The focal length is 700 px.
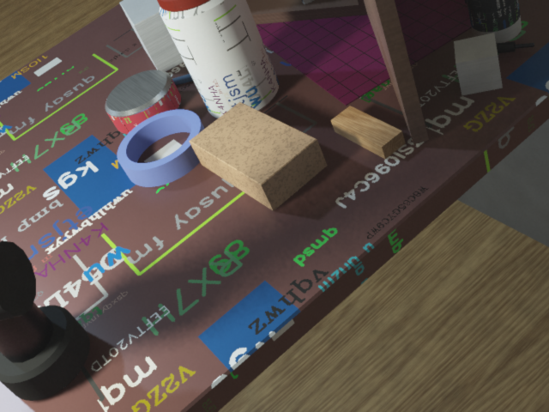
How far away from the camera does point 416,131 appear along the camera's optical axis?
0.619 meters

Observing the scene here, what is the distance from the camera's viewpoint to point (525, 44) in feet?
2.200

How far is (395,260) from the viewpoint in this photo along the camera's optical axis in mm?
1737

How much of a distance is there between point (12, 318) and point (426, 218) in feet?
1.119

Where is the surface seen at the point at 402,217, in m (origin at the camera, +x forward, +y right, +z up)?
(0.574, 0.106, -0.010)

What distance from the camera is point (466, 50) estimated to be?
2.113ft

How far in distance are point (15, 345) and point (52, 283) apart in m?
0.132

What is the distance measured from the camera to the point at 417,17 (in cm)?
78.0

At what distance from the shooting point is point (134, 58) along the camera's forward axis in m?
0.949

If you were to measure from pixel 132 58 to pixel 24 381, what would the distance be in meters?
0.528

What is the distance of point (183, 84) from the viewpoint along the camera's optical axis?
2.802 ft

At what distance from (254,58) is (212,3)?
0.077 metres

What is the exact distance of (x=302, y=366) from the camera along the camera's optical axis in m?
1.608

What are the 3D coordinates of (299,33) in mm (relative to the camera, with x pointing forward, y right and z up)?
(843, 31, 208)

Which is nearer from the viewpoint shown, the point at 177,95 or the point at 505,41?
the point at 505,41

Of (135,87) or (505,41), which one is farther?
(135,87)

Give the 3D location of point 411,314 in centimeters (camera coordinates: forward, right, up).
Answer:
(160.7, 31.6, -25.0)

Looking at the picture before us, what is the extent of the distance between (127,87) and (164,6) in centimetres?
16.8

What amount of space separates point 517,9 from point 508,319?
3.204 feet

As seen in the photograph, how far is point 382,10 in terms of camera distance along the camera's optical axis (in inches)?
21.24
